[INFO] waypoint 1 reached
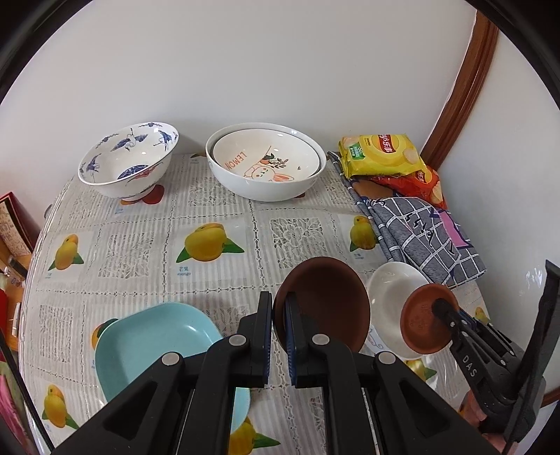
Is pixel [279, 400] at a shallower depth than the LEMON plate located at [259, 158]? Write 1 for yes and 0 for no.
1
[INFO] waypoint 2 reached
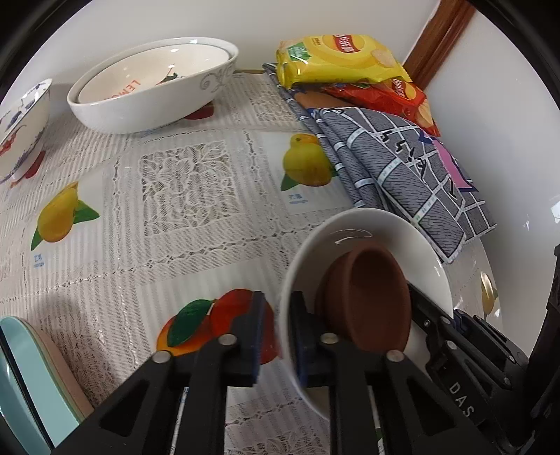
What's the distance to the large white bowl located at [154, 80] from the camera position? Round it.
19 centimeters
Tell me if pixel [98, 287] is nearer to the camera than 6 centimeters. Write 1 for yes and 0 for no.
0
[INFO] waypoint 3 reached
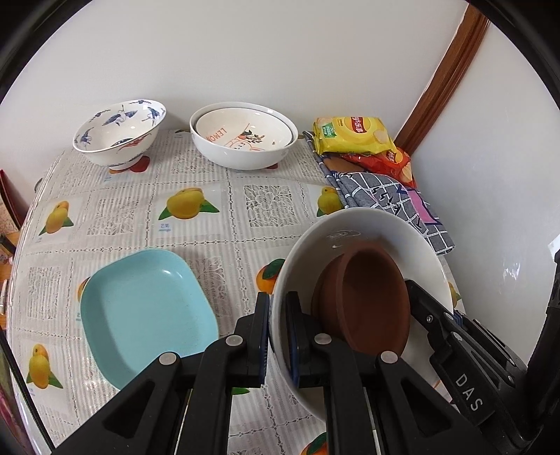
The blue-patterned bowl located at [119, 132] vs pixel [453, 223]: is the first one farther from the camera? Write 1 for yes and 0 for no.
0
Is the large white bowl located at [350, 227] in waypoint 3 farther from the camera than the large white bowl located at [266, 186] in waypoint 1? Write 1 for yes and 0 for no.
0
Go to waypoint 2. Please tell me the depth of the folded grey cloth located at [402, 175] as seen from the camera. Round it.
14 centimeters
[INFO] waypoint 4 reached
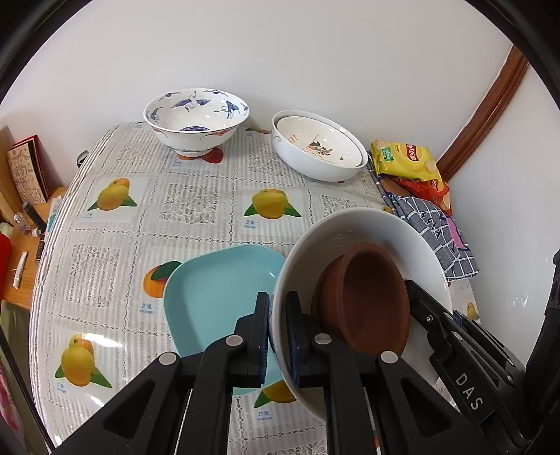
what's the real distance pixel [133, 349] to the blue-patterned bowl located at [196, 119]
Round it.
40 centimeters
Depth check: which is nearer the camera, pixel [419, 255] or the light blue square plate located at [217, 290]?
pixel [419, 255]
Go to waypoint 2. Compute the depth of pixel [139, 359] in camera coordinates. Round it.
10 centimeters
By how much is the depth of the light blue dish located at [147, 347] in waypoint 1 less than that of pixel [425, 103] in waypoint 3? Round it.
25 centimeters
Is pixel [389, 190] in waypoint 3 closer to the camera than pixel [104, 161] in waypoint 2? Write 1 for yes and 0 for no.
0
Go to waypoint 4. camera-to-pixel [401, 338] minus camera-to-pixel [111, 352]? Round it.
-5 centimeters
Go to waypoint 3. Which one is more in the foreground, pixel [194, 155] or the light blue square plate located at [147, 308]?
the light blue square plate located at [147, 308]
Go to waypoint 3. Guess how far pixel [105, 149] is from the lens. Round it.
21 centimeters
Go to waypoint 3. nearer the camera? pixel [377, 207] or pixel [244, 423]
pixel [244, 423]
